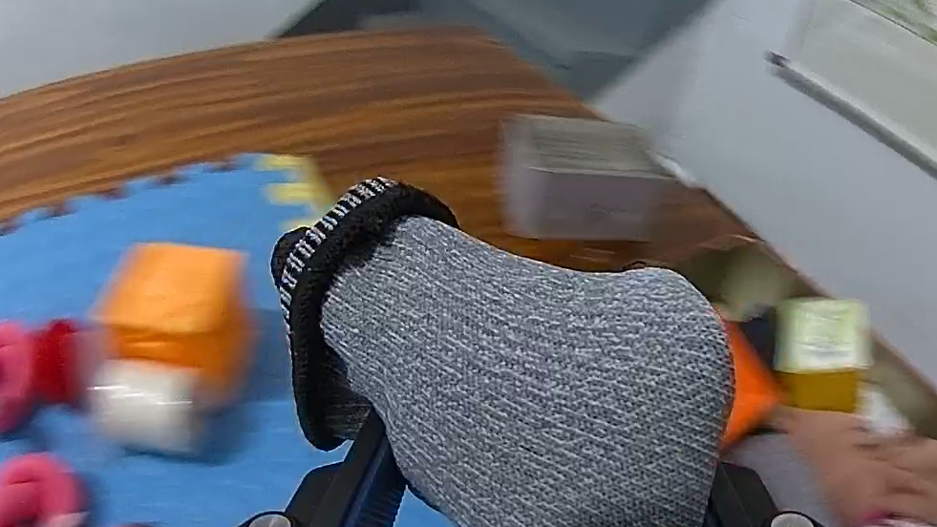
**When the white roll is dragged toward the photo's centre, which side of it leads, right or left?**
Right.

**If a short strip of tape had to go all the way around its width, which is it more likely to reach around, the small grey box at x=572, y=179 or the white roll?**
The white roll.

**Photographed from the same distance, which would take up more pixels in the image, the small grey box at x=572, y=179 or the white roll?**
The small grey box.

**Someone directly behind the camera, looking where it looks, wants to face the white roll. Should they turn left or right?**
Left.

